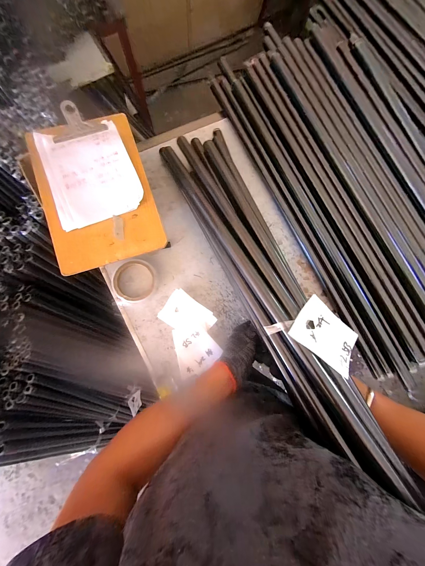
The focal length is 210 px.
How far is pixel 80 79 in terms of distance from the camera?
51.6 cm

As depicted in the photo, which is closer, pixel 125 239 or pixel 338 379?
pixel 338 379

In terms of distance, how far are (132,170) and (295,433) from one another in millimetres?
494

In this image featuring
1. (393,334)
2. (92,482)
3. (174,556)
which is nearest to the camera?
(174,556)

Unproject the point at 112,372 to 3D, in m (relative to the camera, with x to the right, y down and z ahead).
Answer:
(-0.387, 0.347, 0.804)

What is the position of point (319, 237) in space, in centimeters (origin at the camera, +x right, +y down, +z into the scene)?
(26.3, -11.1, 51.0)

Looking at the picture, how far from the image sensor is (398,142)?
0.508m

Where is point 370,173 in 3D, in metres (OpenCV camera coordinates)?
(0.377, -0.263, 0.498)

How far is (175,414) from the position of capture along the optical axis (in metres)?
0.318

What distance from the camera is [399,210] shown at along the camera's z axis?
489 mm

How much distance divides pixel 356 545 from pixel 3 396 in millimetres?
670

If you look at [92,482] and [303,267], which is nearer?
[92,482]

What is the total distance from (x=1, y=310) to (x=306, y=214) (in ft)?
2.568

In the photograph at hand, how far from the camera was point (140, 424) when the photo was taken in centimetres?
29.7

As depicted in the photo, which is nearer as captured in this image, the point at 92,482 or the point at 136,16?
the point at 92,482

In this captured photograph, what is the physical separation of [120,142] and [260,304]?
0.399m

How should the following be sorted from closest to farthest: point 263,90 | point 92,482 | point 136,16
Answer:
1. point 92,482
2. point 263,90
3. point 136,16

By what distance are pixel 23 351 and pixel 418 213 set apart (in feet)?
3.210

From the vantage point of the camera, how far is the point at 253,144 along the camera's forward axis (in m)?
0.543

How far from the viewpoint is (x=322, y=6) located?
60.0cm

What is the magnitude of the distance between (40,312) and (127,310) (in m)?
0.299

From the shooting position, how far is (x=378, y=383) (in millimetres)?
475

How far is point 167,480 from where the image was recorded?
0.654ft
